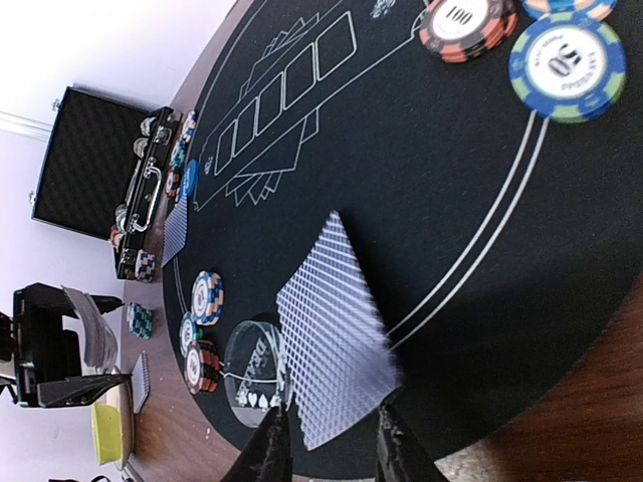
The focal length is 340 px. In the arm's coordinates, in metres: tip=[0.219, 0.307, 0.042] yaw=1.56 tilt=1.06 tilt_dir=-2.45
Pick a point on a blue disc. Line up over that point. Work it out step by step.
Blue disc: at (188, 183)
Spot straight below the gripper: (375, 411)
Gap right in the picture ≈ -0.251 m
Gap up in the picture ≈ 0.190 m
Picture right, in the arm's axes = (cos(yaw), sin(yaw)) = (cos(1.56), sin(1.56)) = (0.011, 1.000)
Picture up, in the arm's axes = (-sin(yaw), cos(yaw)) = (-1.000, 0.011)
Move = gap right · picture right + gap up · picture up = -0.251 · (0.011, 1.000) + 0.190 · (-1.000, 0.011) = (-0.193, -0.249) m
New position = tip + move = (0.219, 0.307) + (-0.193, -0.249) = (0.026, 0.058) m
Distance to move = √((-0.193)² + (-0.249)²) = 0.315 m
Lined up before the move (within 0.02 m)? 0.315 ≥ 0.02, so no
